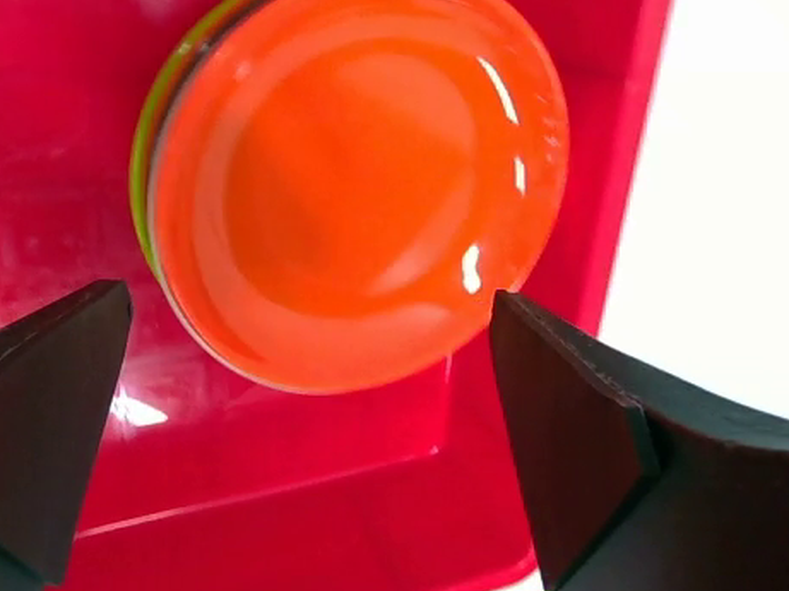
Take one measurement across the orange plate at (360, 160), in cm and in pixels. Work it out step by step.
Real span ≈ 14.7 cm
Edges: (197, 338), (519, 16)
Apparent span = √((519 - 197)² + (338 - 16)²) = 455 px
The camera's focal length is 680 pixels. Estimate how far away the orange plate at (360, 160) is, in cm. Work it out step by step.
Depth = focal length · real span / apparent span = 680 · 14.7 / 455 = 22.0 cm
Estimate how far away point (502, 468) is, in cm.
31.6
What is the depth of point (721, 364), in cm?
43.5
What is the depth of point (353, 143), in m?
0.220
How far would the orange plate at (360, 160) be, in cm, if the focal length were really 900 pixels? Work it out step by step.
Depth = focal length · real span / apparent span = 900 · 14.7 / 455 = 29.1 cm
